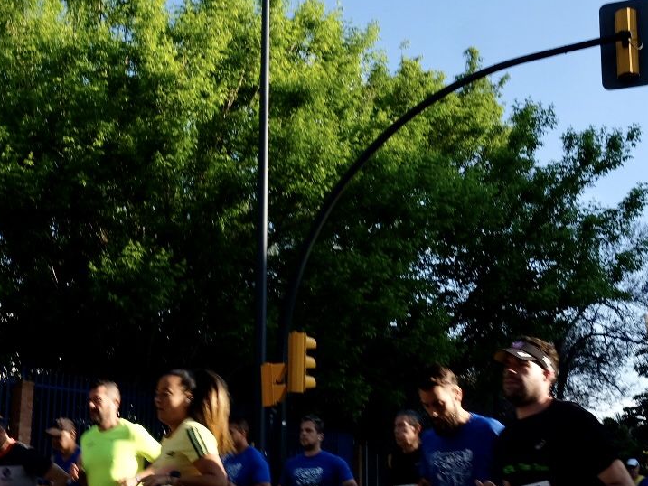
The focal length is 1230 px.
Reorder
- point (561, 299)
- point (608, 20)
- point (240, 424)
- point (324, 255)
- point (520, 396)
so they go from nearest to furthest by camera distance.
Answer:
point (520, 396)
point (240, 424)
point (608, 20)
point (324, 255)
point (561, 299)

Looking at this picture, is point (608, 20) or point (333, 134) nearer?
point (608, 20)

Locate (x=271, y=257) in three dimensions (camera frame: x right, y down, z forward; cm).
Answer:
(-97, 26, 2272)

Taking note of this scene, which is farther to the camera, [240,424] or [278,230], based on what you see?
[278,230]

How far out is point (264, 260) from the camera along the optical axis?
51.6ft

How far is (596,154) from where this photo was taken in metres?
29.3

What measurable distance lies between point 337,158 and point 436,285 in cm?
626

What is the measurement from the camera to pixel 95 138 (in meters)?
21.3

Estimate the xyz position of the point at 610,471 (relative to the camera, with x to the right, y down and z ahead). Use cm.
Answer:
(106, 85, 457)

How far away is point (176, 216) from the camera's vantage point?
71.0 feet

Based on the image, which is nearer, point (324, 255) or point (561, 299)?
point (324, 255)

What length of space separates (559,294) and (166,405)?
22662 mm

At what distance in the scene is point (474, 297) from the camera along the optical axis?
28.0m

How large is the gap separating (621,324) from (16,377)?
2383 centimetres

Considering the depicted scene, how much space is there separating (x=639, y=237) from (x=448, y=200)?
311 inches

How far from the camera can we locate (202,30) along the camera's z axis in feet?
76.7

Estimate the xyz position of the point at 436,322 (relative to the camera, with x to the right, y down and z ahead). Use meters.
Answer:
(2.25, 1.60, 24.64)

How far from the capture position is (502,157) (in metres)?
28.7

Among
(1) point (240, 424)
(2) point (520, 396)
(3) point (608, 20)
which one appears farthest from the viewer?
(3) point (608, 20)

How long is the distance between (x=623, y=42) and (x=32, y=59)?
12.7 metres

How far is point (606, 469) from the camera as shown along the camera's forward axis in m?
4.58

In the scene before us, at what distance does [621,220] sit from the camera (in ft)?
96.3

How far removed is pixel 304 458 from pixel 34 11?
16355 mm
